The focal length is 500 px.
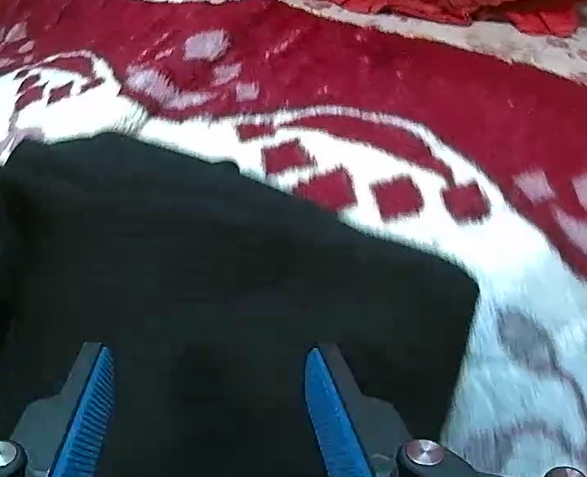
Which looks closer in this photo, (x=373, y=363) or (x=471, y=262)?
(x=373, y=363)

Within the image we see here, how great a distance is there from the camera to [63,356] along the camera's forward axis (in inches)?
6.24

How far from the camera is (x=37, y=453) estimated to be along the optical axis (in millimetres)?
73

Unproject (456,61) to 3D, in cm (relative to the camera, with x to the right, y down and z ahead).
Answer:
(9.9, -10.1, 27.2)

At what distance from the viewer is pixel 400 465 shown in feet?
0.260

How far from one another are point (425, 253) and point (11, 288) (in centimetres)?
15.2

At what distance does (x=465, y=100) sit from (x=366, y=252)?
132 millimetres

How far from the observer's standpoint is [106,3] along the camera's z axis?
0.417m

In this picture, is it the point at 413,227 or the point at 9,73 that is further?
the point at 9,73

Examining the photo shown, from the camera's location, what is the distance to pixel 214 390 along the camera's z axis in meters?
0.150

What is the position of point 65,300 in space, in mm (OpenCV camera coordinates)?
(-81, 23, 166)

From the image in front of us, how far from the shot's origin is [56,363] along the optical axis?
0.517 feet

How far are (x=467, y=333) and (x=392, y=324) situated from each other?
28 mm

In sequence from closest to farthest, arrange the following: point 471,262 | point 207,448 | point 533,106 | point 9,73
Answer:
1. point 207,448
2. point 471,262
3. point 533,106
4. point 9,73

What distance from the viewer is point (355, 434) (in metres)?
0.088

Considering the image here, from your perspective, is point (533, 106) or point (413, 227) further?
point (533, 106)

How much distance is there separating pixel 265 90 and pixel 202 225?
135 mm

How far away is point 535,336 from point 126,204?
0.532 feet

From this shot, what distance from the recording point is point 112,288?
166 millimetres

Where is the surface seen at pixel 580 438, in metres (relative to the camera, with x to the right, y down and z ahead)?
(0.108, 0.071, 0.153)

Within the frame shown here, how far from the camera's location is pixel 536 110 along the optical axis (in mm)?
241

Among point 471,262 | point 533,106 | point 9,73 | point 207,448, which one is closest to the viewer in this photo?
point 207,448

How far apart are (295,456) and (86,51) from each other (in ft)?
1.156
